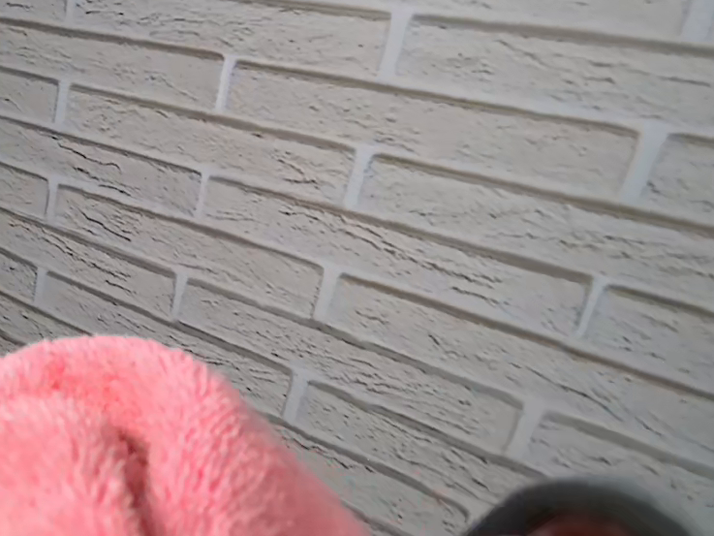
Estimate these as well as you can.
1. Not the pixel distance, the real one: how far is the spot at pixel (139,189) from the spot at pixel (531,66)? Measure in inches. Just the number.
13.5
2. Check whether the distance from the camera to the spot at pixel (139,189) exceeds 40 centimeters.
Yep.
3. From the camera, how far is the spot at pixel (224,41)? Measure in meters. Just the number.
0.609
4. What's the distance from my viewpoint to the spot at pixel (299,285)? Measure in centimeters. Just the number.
60.8
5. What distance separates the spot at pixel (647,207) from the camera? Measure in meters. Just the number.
0.545
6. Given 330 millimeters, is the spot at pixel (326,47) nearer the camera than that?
Nope.
